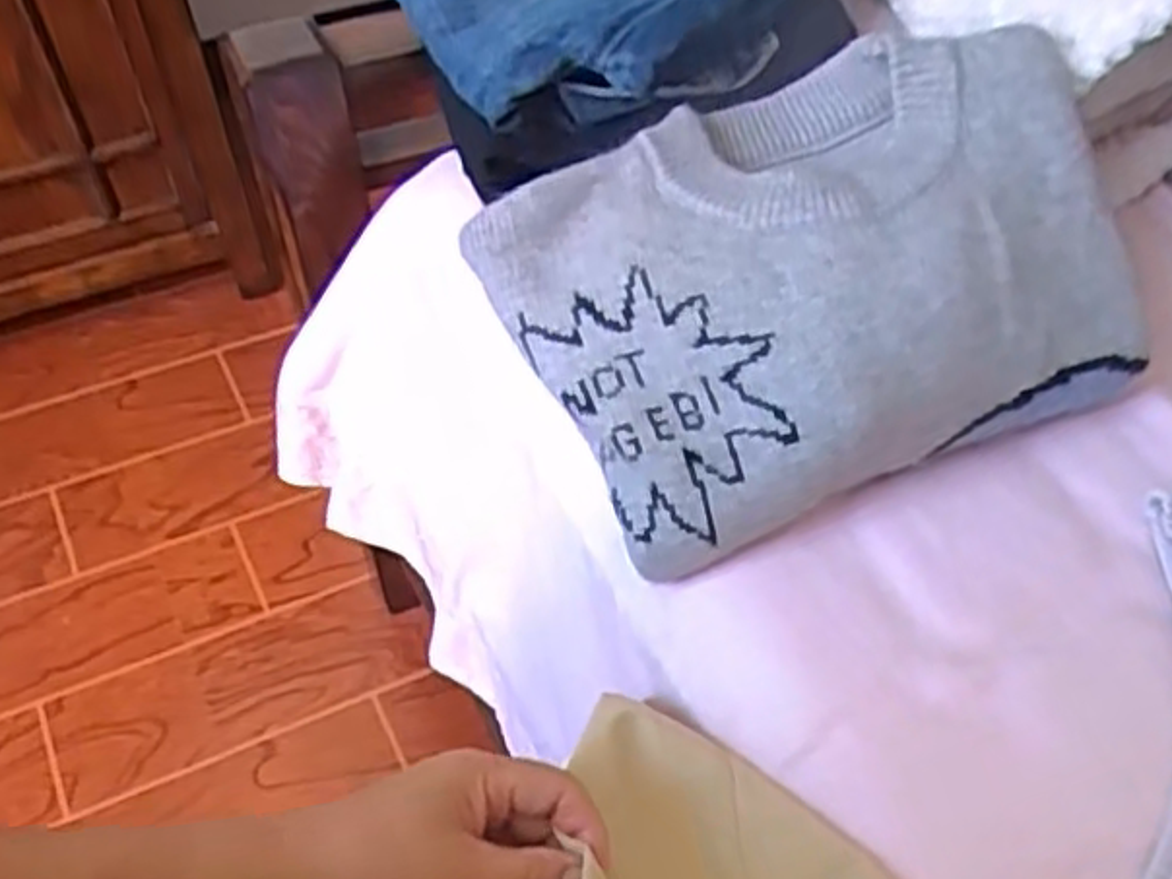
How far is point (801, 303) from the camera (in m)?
0.533
